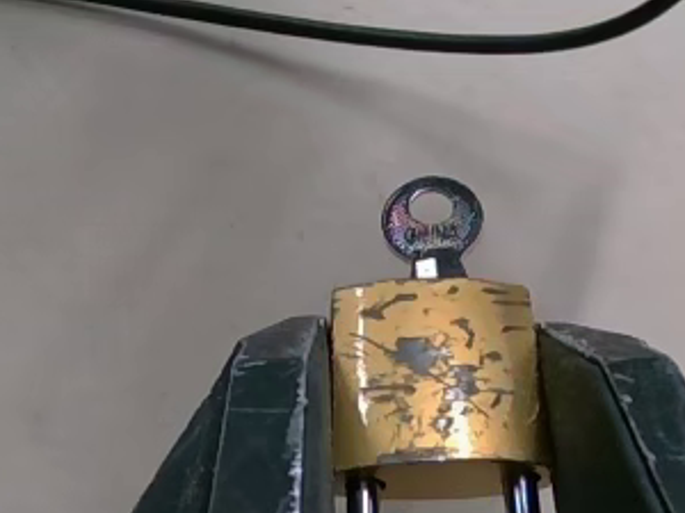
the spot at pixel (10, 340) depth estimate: 187 mm.
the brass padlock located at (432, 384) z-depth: 97 mm.
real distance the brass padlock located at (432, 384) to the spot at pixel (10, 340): 120 mm.
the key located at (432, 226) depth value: 116 mm.
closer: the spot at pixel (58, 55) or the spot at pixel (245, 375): The spot at pixel (245, 375).
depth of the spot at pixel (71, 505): 170 mm.
